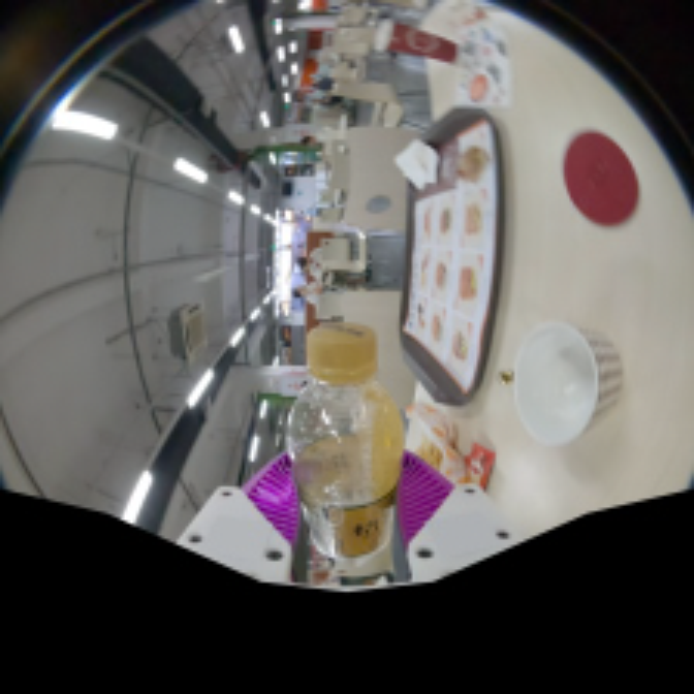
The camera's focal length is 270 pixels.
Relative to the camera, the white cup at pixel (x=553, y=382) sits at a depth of 0.16 metres.
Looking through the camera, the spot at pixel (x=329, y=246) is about 3.60 metres away.
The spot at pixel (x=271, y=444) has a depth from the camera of 8.01 metres.
